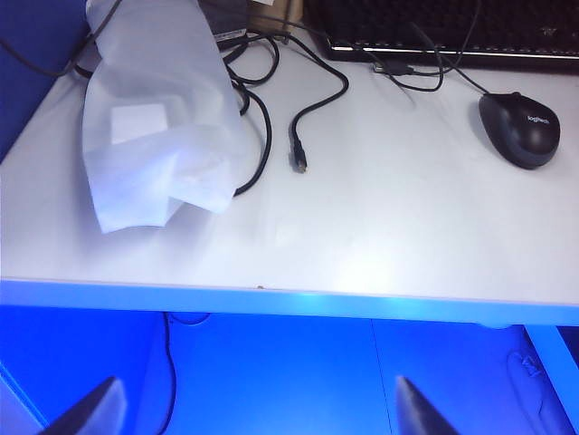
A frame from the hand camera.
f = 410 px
[request] I'm curious how long the corded mouse is. (Unit: inches)
[reply] I'd say 3.5 inches.
[request] need width of the corded mouse
(Unit: inches)
[reply] Somewhere near 2.4 inches.
